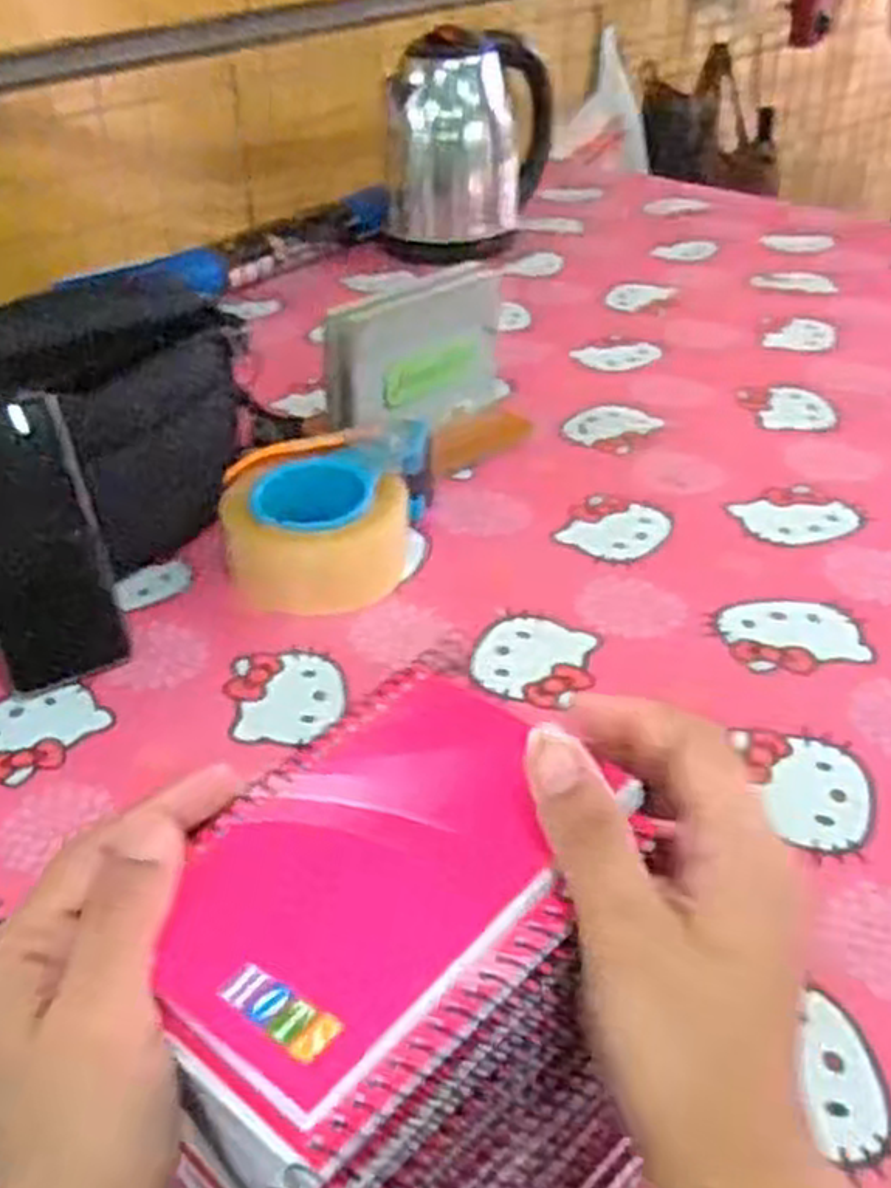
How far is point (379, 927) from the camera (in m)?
0.294
